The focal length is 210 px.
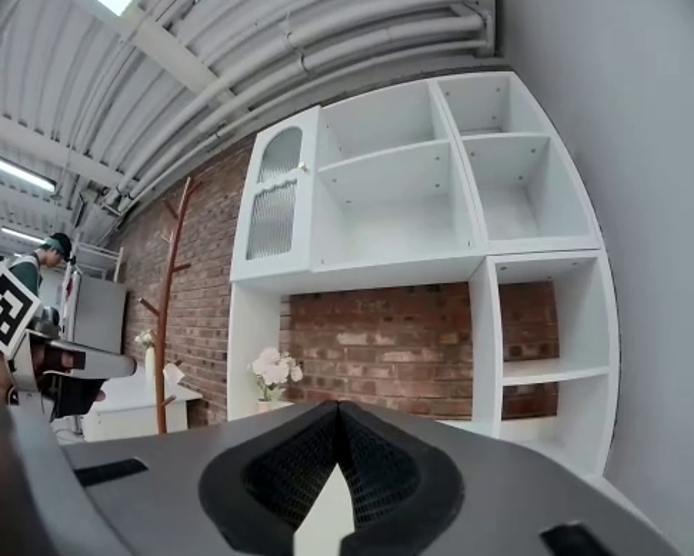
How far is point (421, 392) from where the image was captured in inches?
25.65

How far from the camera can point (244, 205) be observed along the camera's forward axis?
702 mm

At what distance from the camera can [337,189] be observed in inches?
28.10

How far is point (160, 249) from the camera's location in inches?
62.16

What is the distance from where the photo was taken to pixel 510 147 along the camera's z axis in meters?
0.477

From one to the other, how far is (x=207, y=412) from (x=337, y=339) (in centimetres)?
93.3

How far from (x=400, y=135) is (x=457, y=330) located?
2.578ft

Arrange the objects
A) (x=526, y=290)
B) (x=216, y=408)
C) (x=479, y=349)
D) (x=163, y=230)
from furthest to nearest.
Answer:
(x=163, y=230)
(x=216, y=408)
(x=526, y=290)
(x=479, y=349)

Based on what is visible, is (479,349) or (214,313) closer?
(479,349)

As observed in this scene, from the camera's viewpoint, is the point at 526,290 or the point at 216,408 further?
the point at 216,408

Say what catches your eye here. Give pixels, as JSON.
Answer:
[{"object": "board", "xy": [320, 545]}]

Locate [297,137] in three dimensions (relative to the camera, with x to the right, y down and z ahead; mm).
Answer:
(-169, -499, 694)

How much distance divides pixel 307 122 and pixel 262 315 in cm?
72.1

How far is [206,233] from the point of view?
4.295 feet

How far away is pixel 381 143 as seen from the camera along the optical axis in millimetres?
854

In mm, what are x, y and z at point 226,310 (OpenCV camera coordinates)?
(-652, 170, 1064)

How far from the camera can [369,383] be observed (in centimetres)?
72.0

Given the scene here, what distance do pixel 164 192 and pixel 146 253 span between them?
0.732 meters
